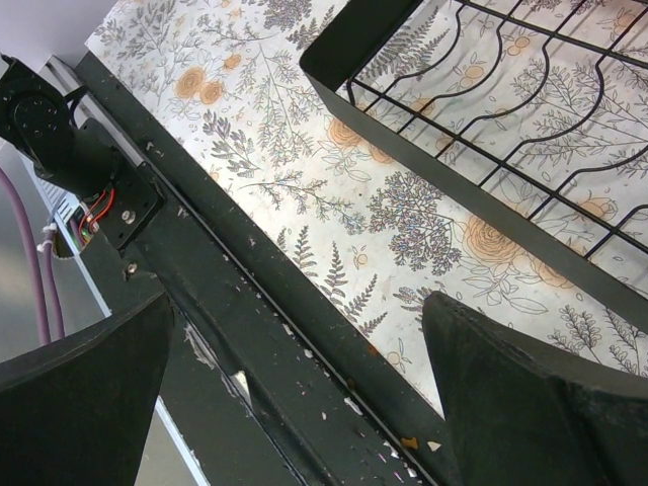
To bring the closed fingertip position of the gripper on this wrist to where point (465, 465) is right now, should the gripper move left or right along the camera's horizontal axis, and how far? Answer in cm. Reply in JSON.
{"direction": "right", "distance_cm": 4.6}

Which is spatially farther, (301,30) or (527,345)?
(301,30)

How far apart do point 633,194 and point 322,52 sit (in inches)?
8.51

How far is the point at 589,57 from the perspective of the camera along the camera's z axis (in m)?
0.299

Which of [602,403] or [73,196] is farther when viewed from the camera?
[73,196]

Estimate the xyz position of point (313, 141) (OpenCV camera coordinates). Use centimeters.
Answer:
(-1.0, -8.6, 37.3)

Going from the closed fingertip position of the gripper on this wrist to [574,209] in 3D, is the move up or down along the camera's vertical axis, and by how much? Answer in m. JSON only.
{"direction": "up", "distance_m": 0.040}

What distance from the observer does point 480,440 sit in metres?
0.105

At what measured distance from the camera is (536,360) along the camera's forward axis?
0.290ft

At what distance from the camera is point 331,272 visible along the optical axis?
0.326 meters

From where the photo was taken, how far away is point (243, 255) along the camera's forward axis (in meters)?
0.370

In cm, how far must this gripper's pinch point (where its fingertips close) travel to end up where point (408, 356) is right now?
15.8

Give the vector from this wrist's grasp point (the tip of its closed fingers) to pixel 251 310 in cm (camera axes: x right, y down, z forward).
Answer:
(-4.8, 3.3, 19.4)

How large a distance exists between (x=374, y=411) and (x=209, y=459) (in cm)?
12.8

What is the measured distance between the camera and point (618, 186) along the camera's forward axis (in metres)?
0.267

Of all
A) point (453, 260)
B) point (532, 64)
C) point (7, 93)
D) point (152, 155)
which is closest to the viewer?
point (453, 260)

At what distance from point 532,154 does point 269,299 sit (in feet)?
0.697

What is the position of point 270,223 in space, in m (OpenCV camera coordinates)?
(-0.045, -0.016, 0.363)

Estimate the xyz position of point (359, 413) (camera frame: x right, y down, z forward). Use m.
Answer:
(0.023, 0.111, 0.284)

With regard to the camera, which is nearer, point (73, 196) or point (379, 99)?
point (379, 99)

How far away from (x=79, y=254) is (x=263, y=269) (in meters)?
0.235

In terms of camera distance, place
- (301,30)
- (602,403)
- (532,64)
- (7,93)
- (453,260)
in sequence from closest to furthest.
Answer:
(602,403) → (453,260) → (532,64) → (7,93) → (301,30)

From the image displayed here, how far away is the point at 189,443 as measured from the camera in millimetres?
323

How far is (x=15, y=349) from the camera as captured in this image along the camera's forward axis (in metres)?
0.453

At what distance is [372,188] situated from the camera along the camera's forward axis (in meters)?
0.335

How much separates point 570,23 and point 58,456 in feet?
1.228

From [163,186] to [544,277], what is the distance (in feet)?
1.137
